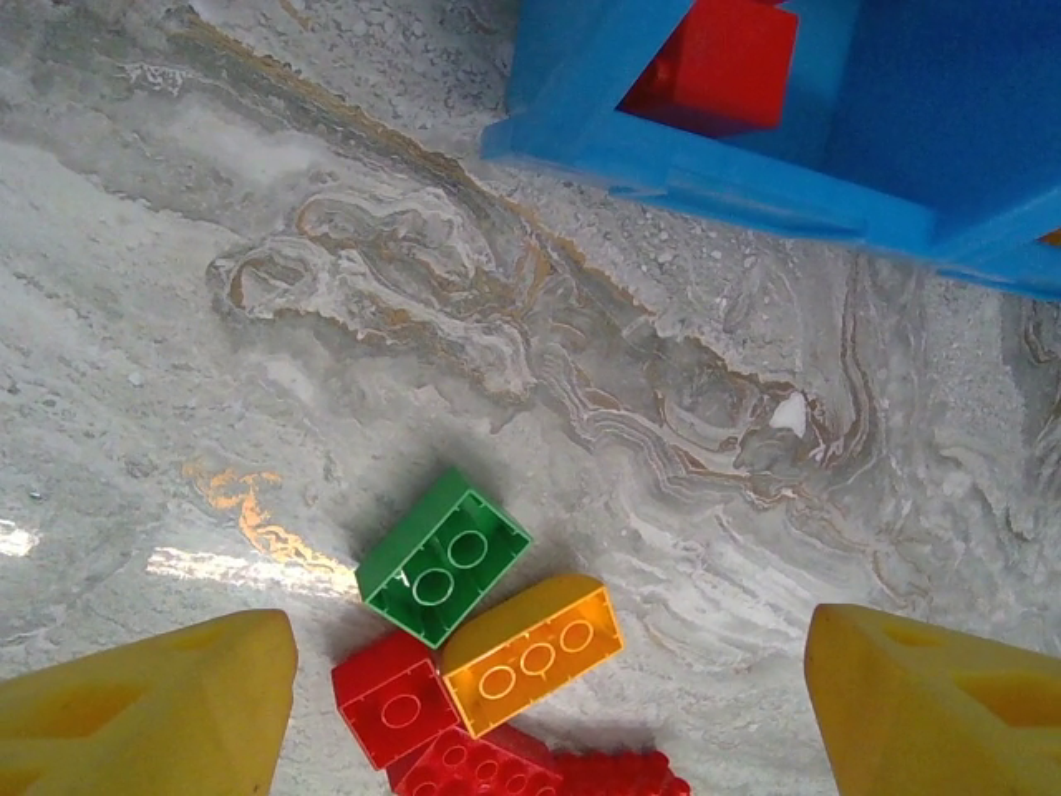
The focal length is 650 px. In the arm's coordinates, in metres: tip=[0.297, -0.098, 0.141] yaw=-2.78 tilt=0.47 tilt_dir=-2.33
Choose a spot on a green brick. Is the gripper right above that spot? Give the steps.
Green brick: pixel (451, 548)
Spot straight below the gripper: (381, 419)
Gap right in the picture: about 0.018 m
Gap up in the picture: about -0.042 m
Picture right, in the arm's axes = (cos(yaw), sin(yaw)) = (cos(-2.78), sin(-2.78)) = (-0.935, -0.354)
Picture up, in the arm's axes = (-sin(yaw), cos(yaw)) = (0.354, -0.935)
Move = gap right * picture right + gap up * picture up = 0.018 * (-0.935, -0.354) + (-0.042) * (0.354, -0.935) = (-0.032, 0.033) m
Goal = tip + move = (0.297, -0.098) + (-0.032, 0.033) = (0.265, -0.065) m
Distance to move = sqrt((-0.032)^2 + 0.033^2) = 0.046 m
Lined up (within 0.02 m)? 0.046 >= 0.02, so no
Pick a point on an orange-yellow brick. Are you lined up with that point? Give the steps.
Orange-yellow brick: pixel (554, 630)
Spot straight below the gripper: (381, 419)
Gap right in the picture: about 0.054 m
Gap up in the picture: about -0.081 m
Picture right, in the arm's axes = (cos(yaw), sin(yaw)) = (cos(-2.78), sin(-2.78)) = (-0.935, -0.354)
Picture up, in the arm's axes = (-sin(yaw), cos(yaw)) = (0.354, -0.935)
Move = gap right * picture right + gap up * picture up = 0.054 * (-0.935, -0.354) + (-0.081) * (0.354, -0.935) = (-0.079, 0.057) m
Goal = tip + move = (0.297, -0.098) + (-0.079, 0.057) = (0.218, -0.041) m
Distance to move = sqrt((-0.079)^2 + 0.057^2) = 0.097 m
Lined up (within 0.02 m)? 0.097 >= 0.02, so no
